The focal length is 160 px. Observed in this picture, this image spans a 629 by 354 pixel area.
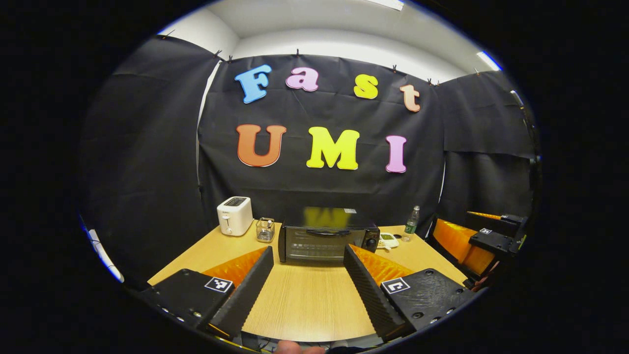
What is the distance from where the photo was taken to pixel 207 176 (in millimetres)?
869

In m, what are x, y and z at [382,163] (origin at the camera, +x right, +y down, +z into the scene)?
(0.458, -0.136, 0.979)

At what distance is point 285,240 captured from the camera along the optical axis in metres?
0.477

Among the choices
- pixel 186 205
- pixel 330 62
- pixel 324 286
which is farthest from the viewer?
pixel 330 62

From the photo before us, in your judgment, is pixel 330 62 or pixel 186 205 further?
pixel 330 62

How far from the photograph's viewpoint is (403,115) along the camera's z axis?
93.0 cm

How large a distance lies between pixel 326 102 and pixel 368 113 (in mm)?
299

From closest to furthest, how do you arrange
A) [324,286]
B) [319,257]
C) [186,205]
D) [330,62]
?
[324,286], [319,257], [186,205], [330,62]

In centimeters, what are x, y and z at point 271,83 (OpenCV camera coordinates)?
(-30.4, -78.9, 88.3)

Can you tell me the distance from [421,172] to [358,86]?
2.804 feet

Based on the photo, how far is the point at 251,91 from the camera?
87.4 cm

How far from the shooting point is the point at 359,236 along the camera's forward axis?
470mm

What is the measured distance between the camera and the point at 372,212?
0.991m

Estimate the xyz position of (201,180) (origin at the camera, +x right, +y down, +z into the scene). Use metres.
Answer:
(-0.739, -0.005, 0.846)

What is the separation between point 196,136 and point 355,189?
3.617 feet

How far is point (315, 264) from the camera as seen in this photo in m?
0.505

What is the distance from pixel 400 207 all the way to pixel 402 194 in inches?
4.02

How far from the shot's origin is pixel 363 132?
962mm

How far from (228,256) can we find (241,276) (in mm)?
543

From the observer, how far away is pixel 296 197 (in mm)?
961

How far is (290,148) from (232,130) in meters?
0.419

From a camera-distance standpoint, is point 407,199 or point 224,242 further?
point 407,199
